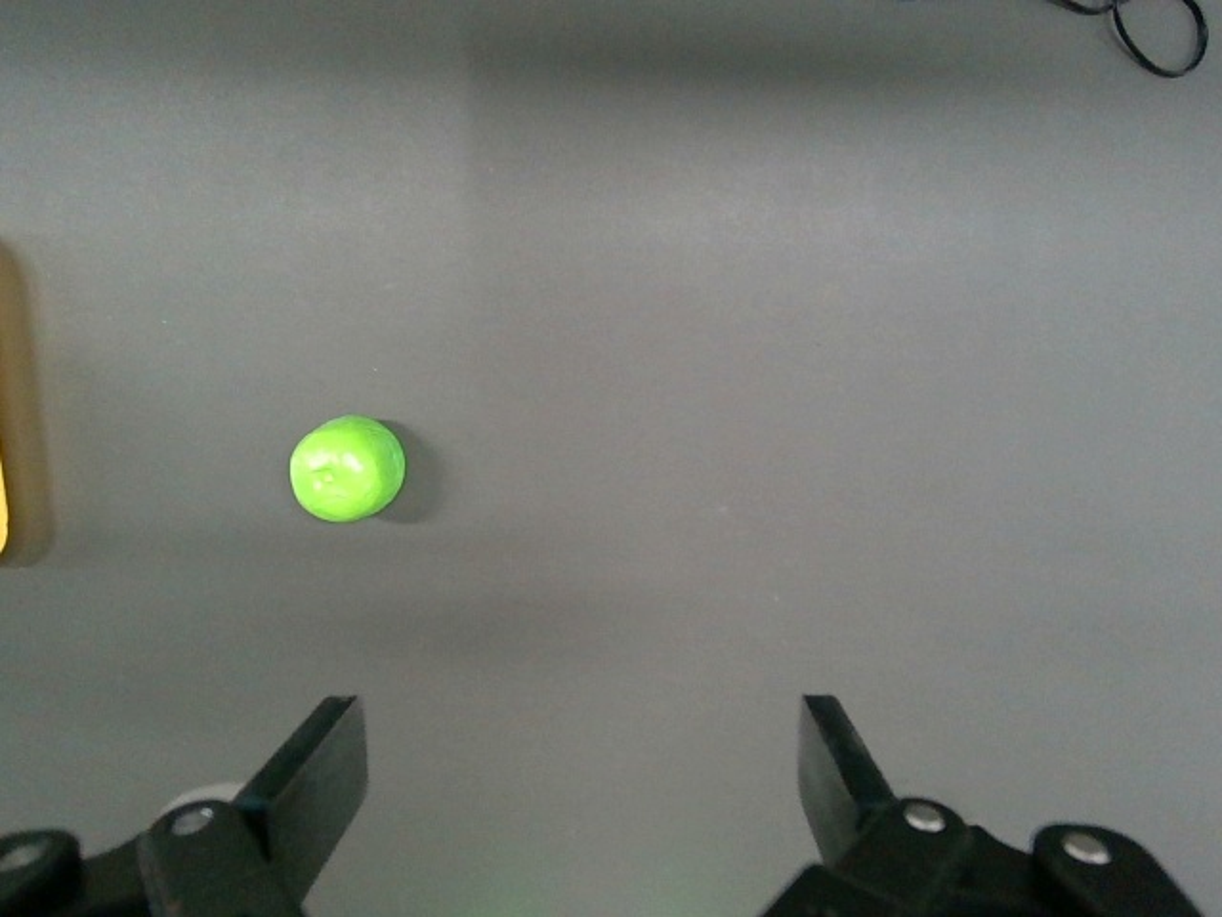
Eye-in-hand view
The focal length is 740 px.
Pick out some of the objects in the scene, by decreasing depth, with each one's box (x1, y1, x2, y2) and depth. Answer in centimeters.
- white round object: [158, 781, 242, 818]; 63.6 cm
- green apple: [290, 415, 407, 522]; 51.6 cm

